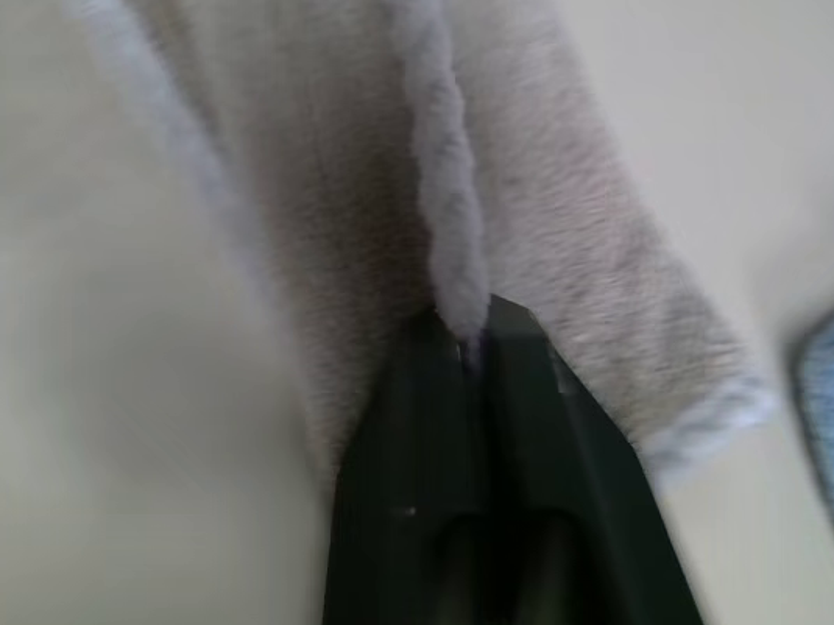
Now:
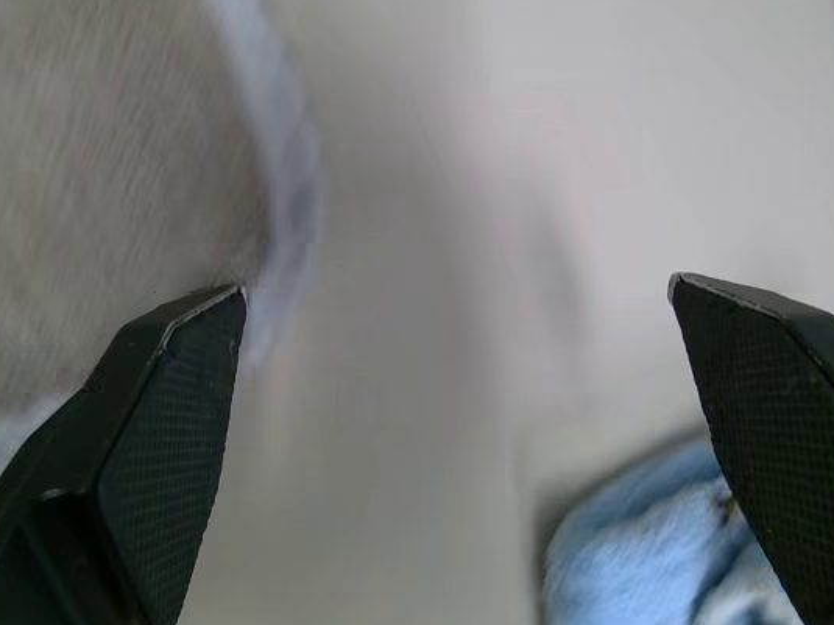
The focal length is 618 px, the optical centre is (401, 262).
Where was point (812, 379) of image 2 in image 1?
on the gripper
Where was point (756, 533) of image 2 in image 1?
on the gripper
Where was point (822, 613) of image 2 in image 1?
on the gripper
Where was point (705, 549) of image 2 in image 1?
out of view
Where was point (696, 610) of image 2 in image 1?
out of view
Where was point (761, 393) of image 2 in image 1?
on the gripper
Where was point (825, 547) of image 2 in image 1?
on the gripper
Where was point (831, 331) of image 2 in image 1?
on the gripper
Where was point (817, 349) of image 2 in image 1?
on the gripper
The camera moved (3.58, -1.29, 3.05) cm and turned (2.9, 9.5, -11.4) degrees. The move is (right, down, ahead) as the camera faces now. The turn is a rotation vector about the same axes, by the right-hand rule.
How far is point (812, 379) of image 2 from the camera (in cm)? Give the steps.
Match in image 1: it moves with the camera, so can't triangulate
Depth by eye ≈ 6.6 cm
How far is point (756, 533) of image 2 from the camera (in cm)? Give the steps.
Match in image 1: it moves with the camera, so can't triangulate
Depth by eye ≈ 7.7 cm
